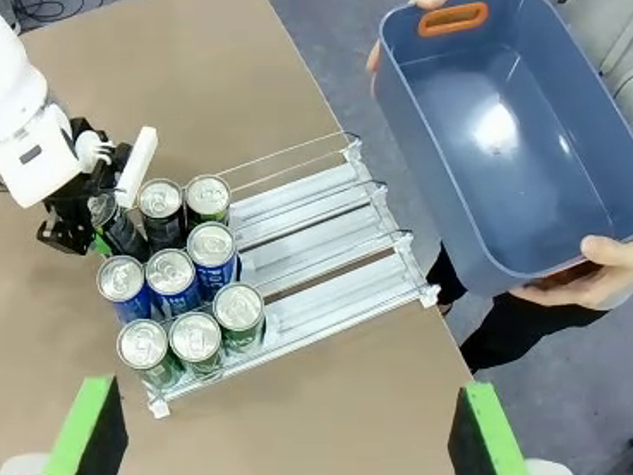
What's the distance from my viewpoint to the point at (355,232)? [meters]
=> About 0.808 m
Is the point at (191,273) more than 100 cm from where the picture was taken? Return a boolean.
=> False
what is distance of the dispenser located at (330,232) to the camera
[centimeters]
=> About 80.6 cm
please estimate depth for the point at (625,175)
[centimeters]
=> About 56.2 cm
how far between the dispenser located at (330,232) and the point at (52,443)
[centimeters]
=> About 44.4 cm
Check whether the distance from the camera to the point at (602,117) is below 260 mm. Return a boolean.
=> False
